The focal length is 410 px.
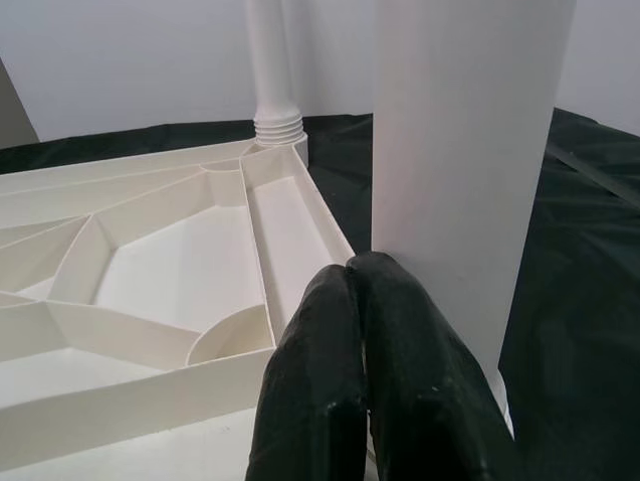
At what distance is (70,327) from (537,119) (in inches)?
9.26

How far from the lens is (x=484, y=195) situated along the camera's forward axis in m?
0.09

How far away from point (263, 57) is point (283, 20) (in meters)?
0.04

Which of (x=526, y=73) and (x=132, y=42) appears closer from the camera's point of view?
(x=526, y=73)

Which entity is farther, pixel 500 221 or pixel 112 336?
pixel 112 336

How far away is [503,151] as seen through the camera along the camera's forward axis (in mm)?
85

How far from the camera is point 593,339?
0.19 m

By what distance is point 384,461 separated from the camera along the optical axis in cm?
6.2

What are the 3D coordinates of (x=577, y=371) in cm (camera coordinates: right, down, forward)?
(11.3, 5.7, 17.7)

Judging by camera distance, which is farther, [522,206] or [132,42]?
[132,42]

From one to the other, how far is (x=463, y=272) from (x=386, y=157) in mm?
33

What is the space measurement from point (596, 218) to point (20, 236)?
0.43 meters

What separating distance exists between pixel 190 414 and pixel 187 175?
247 millimetres

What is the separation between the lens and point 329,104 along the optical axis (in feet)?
1.79

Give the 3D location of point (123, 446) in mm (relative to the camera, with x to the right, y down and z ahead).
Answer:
(-79, 82, 162)

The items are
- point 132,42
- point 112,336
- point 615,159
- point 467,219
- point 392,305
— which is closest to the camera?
point 392,305

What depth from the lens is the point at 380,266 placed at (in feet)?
0.27

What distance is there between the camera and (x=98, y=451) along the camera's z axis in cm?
16.1

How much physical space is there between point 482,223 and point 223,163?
12.30 inches

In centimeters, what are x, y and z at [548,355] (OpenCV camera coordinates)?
(10.5, 5.3, 18.6)

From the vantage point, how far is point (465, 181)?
0.286 feet

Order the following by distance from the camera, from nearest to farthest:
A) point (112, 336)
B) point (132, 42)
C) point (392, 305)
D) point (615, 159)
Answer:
point (392, 305) < point (112, 336) < point (615, 159) < point (132, 42)

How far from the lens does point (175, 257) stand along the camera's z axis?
288mm
